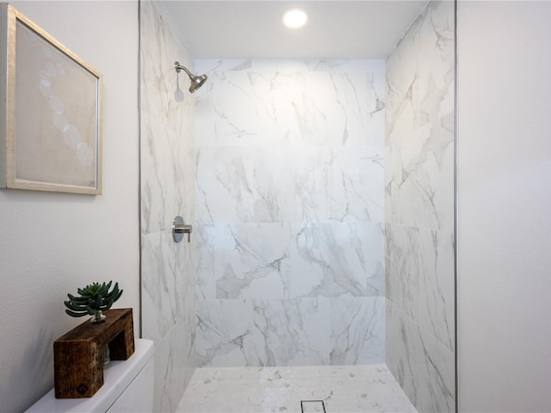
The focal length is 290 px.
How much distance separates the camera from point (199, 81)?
175cm

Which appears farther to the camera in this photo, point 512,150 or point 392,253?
point 392,253

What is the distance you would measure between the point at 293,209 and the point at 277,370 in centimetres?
114

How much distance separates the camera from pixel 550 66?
0.79m

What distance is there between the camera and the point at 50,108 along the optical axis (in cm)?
80

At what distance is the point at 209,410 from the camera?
65.8 inches

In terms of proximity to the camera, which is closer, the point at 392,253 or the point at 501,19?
the point at 501,19

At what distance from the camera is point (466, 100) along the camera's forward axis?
1.17 m

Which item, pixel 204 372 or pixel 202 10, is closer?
pixel 202 10

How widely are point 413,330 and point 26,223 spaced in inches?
71.3

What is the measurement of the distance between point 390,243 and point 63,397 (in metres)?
1.83

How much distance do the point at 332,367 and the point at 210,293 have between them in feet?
3.34

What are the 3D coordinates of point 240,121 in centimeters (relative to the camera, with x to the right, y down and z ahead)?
(-25, -60, 207)

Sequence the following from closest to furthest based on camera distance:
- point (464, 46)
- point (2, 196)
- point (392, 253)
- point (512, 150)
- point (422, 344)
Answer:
point (2, 196) → point (512, 150) → point (464, 46) → point (422, 344) → point (392, 253)

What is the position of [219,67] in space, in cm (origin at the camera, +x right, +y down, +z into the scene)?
(-40, -99, 208)

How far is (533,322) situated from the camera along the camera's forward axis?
0.85 meters

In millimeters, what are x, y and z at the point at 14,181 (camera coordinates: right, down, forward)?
(-601, -58, 685)

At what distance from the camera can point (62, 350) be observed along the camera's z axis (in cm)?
72

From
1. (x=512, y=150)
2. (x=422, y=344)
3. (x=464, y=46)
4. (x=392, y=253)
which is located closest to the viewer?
(x=512, y=150)

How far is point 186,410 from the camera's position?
5.55ft

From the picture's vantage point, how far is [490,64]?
40.4 inches

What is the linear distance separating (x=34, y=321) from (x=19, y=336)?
0.05 meters

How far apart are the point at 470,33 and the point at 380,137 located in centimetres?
94
